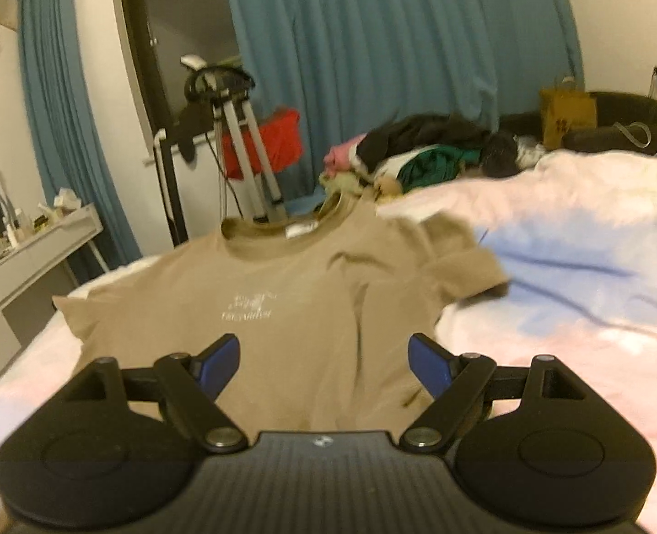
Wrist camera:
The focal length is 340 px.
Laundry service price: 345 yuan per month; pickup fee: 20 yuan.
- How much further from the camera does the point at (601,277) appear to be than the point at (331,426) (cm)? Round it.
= 7
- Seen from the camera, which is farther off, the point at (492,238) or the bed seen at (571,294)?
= point at (492,238)
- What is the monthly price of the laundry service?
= The laundry service costs 345 yuan per month.
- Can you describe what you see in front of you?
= I see a tan T-shirt lying on a bed with pastel bedding, with a pile of clothes, blue curtains and a white desk behind it, and my black gripper in the foreground.
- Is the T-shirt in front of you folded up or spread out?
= The T-shirt is spread out on the bed.
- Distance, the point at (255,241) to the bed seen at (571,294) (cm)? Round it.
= 41
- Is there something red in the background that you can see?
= Yes, there is.
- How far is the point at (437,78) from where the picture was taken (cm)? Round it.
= 116
